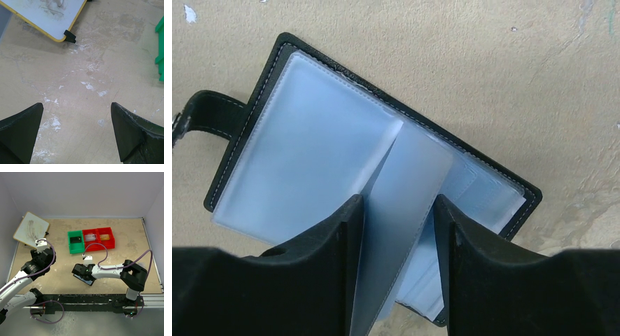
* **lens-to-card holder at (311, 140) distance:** 5.5 inches
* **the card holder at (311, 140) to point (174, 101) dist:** 2.8 inches
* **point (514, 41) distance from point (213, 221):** 7.4 inches
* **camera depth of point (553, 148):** 6.0 inches
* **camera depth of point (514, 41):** 5.3 inches
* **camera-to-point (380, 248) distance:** 5.3 inches
